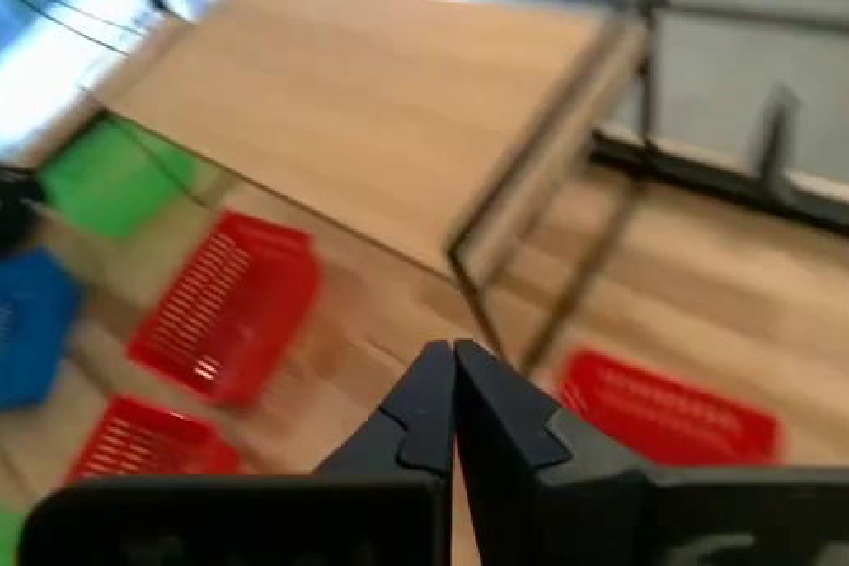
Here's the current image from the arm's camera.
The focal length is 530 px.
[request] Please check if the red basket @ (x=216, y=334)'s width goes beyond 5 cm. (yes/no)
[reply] Yes.
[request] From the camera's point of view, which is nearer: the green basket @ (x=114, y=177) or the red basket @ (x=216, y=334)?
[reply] The red basket.
